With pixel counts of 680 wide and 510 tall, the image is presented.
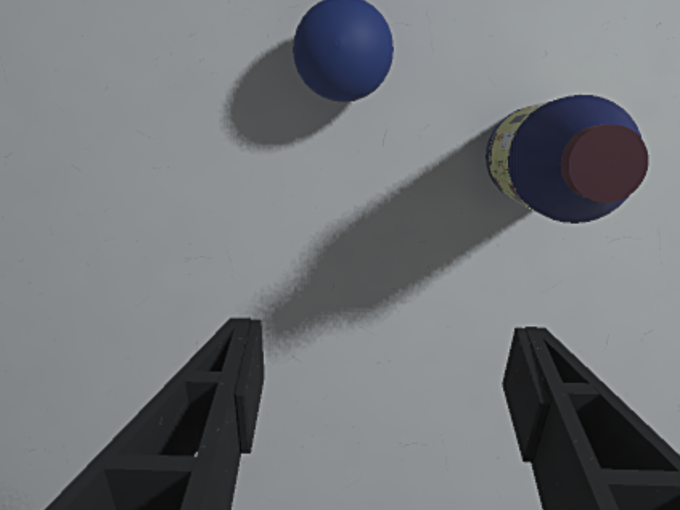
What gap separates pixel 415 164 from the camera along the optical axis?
1.260 feet

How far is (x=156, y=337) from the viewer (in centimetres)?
42.3

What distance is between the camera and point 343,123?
0.38 m

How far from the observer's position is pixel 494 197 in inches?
15.07

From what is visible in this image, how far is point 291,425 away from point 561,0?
0.32m

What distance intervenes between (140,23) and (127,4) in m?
0.01

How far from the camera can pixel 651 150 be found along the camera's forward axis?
0.37m

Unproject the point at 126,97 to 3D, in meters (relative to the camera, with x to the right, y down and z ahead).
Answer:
(-0.136, -0.100, 0.395)

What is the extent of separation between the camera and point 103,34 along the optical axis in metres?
0.39

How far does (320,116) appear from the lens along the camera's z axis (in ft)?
1.26

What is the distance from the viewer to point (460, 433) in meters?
0.41

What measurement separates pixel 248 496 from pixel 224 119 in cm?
26.2

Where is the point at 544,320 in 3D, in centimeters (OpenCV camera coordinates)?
(13.1, 4.2, 39.4)

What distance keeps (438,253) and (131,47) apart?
232 mm
